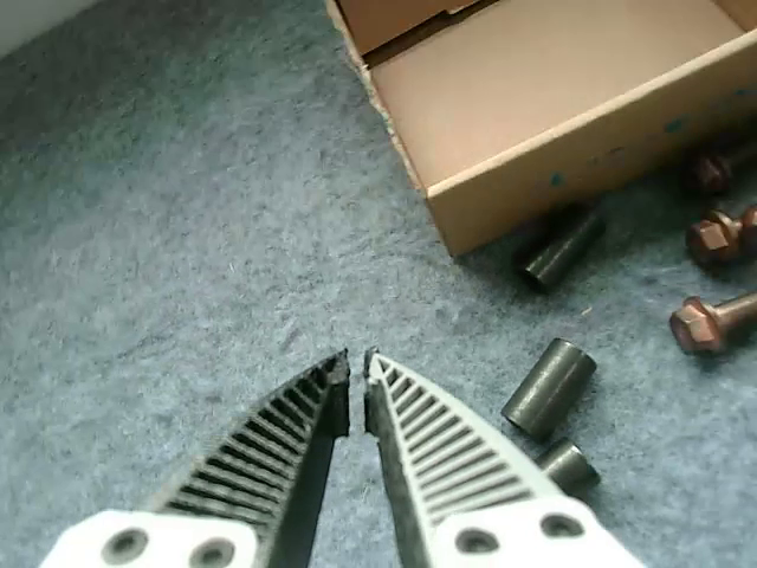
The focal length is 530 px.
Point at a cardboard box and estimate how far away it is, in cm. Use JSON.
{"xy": [524, 107], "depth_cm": 24.5}
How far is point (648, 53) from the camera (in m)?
0.234
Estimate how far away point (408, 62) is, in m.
0.277
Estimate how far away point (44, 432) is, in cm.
26.8
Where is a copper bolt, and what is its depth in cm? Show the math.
Location: (700, 326)
Endpoints: (712, 305), (716, 352)
Apparent size = sqrt((716 - 712)^2 + (352 - 305)^2) = 47 px
Real size: about 1.6 cm
Distance from the camera = focal length * real size / apparent size = 530 * 1.6 / 47 = 18.0 cm
